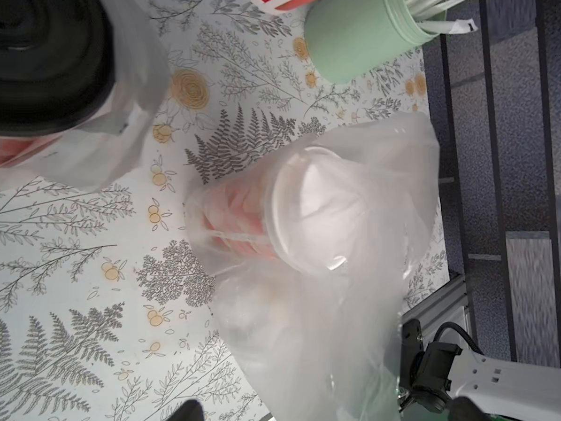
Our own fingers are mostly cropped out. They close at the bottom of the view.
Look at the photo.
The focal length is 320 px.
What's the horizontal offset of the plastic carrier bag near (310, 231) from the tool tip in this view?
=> left by 0.3 in
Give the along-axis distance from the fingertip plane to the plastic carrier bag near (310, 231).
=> 4.6 in
